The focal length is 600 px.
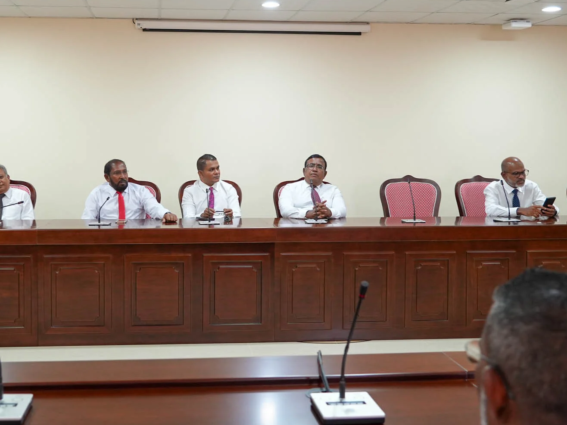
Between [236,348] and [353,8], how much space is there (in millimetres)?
3637

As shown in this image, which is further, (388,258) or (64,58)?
(64,58)

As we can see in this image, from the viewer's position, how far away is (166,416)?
1.44 metres

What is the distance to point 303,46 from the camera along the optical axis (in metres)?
6.65

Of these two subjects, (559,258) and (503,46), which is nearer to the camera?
(559,258)

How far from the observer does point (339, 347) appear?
165 inches

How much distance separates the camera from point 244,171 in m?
6.63

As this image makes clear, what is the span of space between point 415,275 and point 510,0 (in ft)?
9.98

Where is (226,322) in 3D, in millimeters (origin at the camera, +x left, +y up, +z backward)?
(387, -739, -4067)

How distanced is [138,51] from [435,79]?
10.9ft

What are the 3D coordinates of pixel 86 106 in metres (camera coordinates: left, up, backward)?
(2.11, 1.14, -6.26)

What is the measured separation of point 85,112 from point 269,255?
10.7 feet

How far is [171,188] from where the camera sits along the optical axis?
21.4 ft

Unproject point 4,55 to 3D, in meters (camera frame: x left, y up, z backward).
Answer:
(2.92, 1.64, -6.03)

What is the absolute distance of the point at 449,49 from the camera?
6.95 meters

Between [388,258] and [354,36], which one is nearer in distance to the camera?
[388,258]

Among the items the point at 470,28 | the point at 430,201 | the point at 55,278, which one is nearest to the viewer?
the point at 55,278

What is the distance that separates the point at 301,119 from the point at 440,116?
5.26 ft

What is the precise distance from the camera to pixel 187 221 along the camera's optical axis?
14.9 ft

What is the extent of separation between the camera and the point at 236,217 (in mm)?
4859

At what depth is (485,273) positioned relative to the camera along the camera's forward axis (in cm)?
438

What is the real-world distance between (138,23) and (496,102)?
13.5 feet

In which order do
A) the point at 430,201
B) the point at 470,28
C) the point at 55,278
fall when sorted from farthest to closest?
the point at 470,28 → the point at 430,201 → the point at 55,278
